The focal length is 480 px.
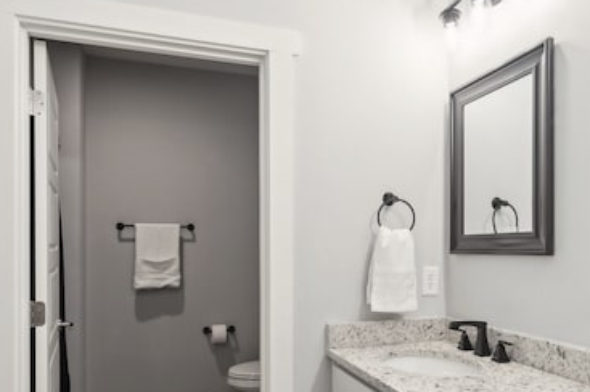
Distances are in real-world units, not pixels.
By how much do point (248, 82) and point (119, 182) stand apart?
3.87 ft

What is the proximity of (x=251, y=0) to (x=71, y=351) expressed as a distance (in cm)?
227

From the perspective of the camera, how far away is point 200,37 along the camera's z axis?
5.73 feet

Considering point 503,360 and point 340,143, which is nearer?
point 503,360

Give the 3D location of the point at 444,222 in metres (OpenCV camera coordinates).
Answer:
(0.64, 0.12, 2.00)

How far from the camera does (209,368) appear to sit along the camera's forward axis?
3344 millimetres

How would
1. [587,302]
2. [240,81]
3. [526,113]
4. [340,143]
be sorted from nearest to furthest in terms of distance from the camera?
1. [587,302]
2. [526,113]
3. [340,143]
4. [240,81]

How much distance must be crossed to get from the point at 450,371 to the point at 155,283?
2167 millimetres

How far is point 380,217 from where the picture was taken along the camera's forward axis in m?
1.92

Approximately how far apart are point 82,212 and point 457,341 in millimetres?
2392

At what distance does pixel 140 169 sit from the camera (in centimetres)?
331

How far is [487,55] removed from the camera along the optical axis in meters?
1.82

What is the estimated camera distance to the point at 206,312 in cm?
339

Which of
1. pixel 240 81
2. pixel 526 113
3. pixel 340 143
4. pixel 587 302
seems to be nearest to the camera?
pixel 587 302

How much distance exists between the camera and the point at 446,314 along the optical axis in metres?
1.97

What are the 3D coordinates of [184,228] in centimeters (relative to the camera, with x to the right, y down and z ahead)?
(-78, 24, 338)

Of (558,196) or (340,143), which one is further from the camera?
(340,143)

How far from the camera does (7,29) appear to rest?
1.56m

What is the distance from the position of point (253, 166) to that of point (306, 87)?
174 cm

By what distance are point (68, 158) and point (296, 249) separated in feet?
5.75

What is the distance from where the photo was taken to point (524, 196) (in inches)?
62.6

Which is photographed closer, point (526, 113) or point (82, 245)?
point (526, 113)

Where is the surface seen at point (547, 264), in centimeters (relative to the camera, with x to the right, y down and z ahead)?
(82, 22, 149)
